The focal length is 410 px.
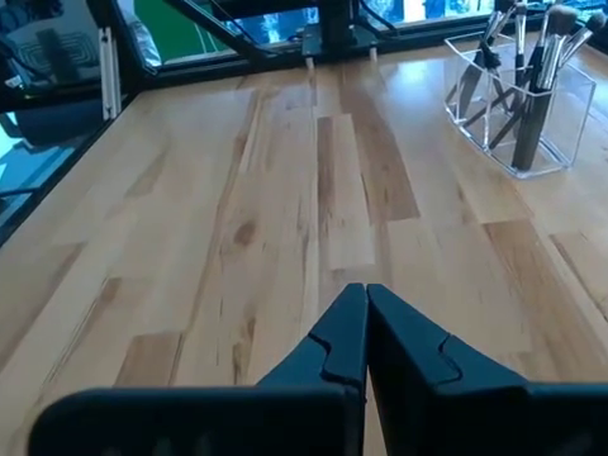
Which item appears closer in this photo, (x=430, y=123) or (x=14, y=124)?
(x=430, y=123)

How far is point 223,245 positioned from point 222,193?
0.278ft

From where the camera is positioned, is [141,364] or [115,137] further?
[115,137]

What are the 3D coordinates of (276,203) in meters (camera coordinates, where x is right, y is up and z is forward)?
(-0.025, 0.023, 0.389)

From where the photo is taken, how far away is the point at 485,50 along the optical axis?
0.35m

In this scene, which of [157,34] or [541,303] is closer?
[541,303]

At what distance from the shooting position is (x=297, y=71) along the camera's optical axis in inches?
26.60

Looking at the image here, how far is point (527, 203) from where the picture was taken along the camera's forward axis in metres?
0.32

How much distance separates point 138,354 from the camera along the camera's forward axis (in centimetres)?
27.9

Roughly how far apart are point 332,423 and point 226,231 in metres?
0.34

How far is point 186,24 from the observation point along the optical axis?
2.462 feet

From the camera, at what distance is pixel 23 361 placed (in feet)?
0.96

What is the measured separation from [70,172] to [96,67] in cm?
31.4

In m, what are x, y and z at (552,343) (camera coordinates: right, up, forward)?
(0.143, -0.067, 0.226)

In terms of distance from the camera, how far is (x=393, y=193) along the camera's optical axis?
1.209 ft

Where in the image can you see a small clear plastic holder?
(526, 117)

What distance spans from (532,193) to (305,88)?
378 millimetres

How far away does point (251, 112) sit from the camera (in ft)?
1.88
